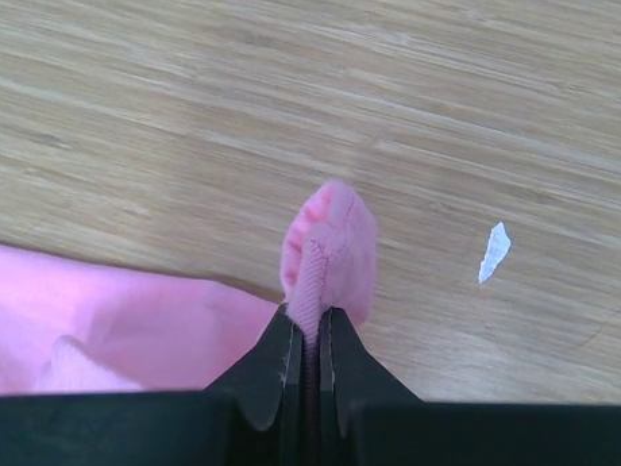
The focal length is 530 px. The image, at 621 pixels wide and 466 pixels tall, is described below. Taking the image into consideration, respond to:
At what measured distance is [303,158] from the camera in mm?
256

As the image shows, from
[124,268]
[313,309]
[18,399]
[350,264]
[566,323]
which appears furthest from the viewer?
[124,268]

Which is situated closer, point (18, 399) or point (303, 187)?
point (18, 399)

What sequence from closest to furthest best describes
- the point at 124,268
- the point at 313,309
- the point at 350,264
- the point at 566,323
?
the point at 313,309
the point at 350,264
the point at 566,323
the point at 124,268

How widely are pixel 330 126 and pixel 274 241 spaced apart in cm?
6.1

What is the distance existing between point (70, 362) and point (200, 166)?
0.359ft

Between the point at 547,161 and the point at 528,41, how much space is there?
0.186 feet

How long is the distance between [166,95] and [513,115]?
167 millimetres

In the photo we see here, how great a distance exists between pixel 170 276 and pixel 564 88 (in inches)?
8.11

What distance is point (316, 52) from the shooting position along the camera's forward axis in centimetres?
25.7

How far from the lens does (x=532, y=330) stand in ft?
0.793

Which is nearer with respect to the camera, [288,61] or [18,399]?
[18,399]

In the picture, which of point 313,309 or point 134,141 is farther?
point 134,141

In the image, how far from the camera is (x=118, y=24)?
269 millimetres

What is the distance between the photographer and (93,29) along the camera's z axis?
27.0cm

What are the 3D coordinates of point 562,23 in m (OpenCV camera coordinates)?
(0.117, -0.097, 0.245)

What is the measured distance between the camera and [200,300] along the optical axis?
0.251 metres

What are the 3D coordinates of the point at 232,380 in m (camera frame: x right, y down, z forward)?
(-0.014, 0.026, 0.091)

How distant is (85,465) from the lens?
1.24 inches

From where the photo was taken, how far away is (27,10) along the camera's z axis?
0.274m

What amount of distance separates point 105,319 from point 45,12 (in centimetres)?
15.8

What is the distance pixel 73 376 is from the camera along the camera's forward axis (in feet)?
0.789

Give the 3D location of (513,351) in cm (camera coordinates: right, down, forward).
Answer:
(9.5, 5.6, 24.2)
